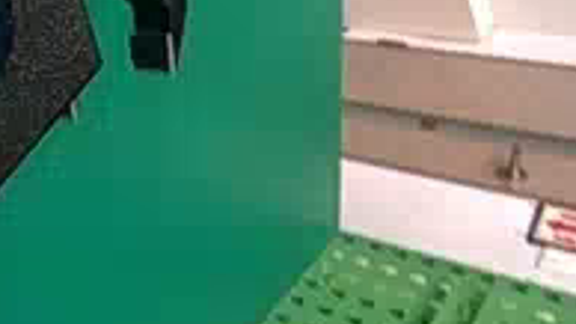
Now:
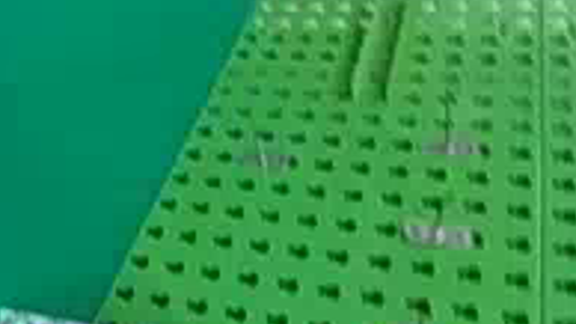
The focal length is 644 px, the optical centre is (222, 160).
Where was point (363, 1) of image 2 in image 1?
[440, 277]
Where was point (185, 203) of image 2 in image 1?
out of view
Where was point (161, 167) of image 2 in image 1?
out of view
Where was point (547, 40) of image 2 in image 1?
out of view
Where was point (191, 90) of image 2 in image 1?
out of view
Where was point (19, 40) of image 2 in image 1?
[44, 267]
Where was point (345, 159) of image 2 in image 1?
out of view
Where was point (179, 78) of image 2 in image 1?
[219, 317]
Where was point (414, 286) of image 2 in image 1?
out of view
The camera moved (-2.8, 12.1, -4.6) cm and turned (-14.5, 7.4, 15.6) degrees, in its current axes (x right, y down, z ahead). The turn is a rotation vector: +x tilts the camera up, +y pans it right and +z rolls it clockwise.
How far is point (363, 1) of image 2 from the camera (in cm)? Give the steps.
Same point in image 1: (440, 277)
Lens distortion: small
Corrected for the turn = (440, 277) rotated by (14.5, -7.4, -15.6) degrees = (351, 64)
Disparity in y = 64 - 1 = 63 px
Pixels from centre = 64 - 160 = -96 px
Depth = (focal length · move down - pixels from centre · move ahead) / disparity = (644 · 12.1 - (-96) · (-4.6)) / 63 = (7792.4 - 441.6) / 63 = 7350.8 / 63 = 116.7 cm
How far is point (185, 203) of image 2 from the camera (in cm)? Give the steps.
Same point in image 1: out of view, so can't triangulate
Estimated depth ≈ 89.1 cm
